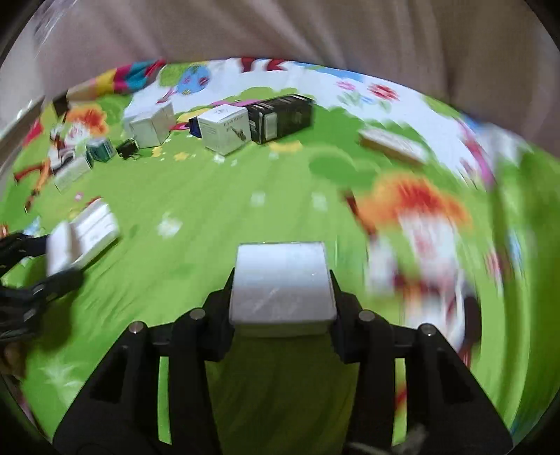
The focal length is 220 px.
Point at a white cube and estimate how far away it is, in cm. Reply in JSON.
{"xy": [282, 284], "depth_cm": 9.1}
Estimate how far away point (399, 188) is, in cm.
18.1
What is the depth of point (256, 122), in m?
0.21
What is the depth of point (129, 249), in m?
0.14
